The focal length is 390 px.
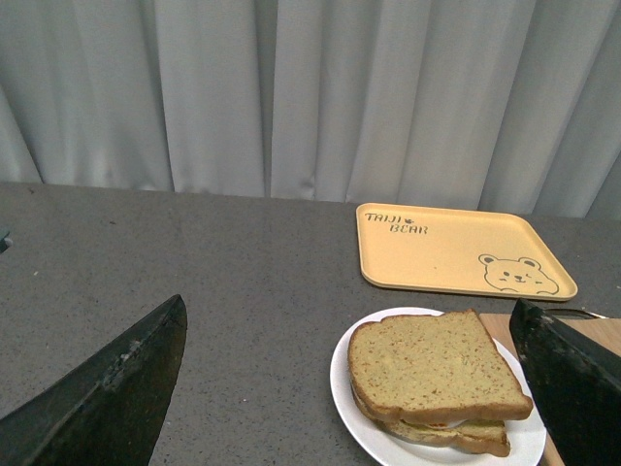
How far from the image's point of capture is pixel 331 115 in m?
0.654

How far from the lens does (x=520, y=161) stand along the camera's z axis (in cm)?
70.5

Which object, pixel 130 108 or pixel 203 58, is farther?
pixel 130 108

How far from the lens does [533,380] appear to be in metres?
0.089

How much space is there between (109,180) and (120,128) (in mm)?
113

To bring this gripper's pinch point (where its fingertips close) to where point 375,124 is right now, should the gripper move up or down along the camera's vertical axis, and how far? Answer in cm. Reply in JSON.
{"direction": "up", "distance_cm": 21.0}

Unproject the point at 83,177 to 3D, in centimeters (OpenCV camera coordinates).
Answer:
(-43.3, -11.8, 73.6)

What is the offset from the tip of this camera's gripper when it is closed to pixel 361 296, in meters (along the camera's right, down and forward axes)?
(0.059, 0.060, 0.424)

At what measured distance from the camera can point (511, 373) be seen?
0.342m

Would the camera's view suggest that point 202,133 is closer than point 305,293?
No

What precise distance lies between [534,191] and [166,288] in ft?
2.199

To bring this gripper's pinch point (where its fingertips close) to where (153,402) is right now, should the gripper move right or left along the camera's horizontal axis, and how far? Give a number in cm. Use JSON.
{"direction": "left", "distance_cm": 4.4}

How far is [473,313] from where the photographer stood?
40.6cm

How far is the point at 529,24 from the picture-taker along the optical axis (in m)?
0.573

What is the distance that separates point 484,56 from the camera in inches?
23.35

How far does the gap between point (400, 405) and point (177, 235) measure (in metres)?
0.440

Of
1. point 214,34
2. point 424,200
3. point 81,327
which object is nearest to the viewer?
point 81,327

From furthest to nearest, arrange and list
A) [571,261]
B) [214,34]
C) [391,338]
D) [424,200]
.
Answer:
[424,200] > [571,261] > [214,34] > [391,338]

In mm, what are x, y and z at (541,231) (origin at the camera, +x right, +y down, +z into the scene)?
(427, -13, 708)

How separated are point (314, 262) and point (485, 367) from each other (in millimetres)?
291

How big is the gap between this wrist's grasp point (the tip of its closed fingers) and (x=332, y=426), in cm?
30.8

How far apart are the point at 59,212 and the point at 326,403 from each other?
1.849ft

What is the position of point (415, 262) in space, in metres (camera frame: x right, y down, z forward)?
(0.163, 0.037, 0.596)

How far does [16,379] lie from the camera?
389 mm

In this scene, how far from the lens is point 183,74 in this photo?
2.008 feet

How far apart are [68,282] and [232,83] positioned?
1.251 ft
